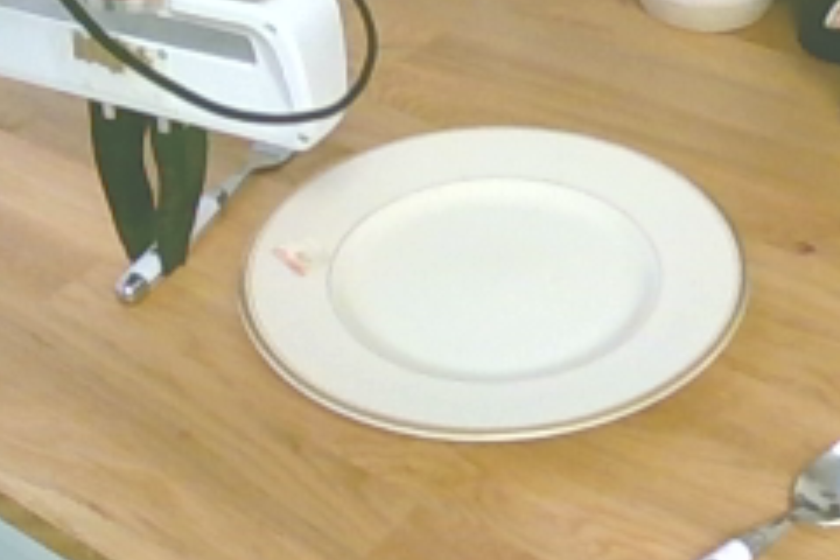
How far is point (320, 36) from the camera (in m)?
0.613
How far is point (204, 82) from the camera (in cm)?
63.0
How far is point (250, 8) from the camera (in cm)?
59.1
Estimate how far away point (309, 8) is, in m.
0.606
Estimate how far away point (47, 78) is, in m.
0.663
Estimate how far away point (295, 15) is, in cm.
59.7
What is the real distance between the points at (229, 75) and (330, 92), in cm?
4.6
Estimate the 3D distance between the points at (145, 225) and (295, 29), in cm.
16.5
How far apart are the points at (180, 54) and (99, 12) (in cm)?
4.4
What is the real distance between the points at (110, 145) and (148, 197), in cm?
3.5
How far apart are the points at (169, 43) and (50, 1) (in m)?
0.065
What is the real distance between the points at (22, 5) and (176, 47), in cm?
8.4
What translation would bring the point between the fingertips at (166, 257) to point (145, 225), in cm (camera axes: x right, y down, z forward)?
-0.6, -1.6, -1.8
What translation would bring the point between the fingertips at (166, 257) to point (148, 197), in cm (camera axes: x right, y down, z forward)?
-0.3, -3.0, -2.1
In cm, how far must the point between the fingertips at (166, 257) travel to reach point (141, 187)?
4.6
